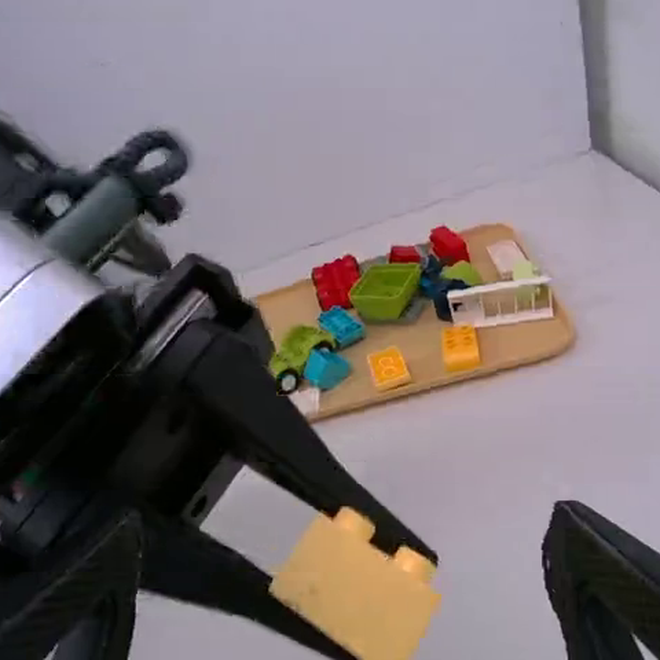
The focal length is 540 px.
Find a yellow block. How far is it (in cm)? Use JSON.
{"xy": [459, 343], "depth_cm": 50.5}
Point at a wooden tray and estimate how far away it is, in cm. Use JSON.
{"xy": [509, 347], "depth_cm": 50.7}
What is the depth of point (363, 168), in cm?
78.5
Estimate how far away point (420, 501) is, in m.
0.409
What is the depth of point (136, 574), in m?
0.093
